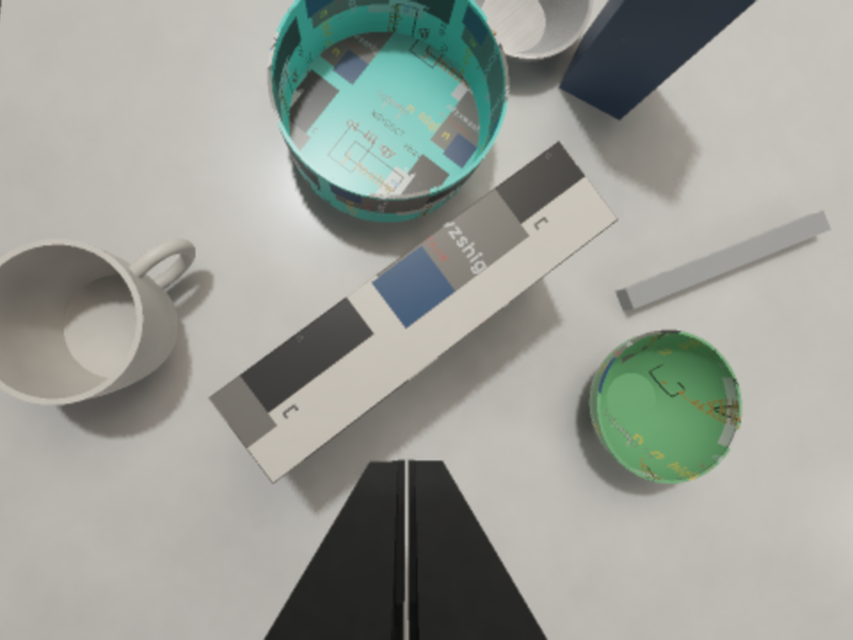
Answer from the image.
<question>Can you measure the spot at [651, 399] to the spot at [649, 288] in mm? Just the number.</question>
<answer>88</answer>
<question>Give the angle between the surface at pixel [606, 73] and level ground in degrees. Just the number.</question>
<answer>90</answer>
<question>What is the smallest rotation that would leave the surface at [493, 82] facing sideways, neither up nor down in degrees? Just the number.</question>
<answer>1</answer>
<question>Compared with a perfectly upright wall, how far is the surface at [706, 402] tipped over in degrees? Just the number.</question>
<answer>28</answer>
